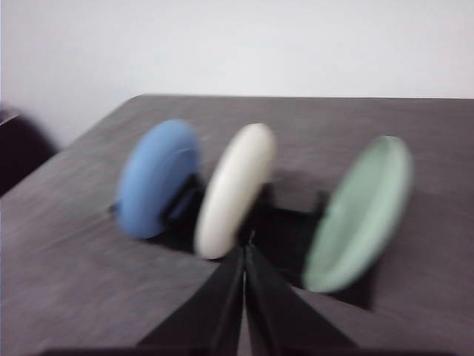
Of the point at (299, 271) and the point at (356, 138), the point at (299, 271) is higher.
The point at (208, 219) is 14.4 centimetres above the table.
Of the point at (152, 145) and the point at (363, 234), the point at (363, 234) is lower.
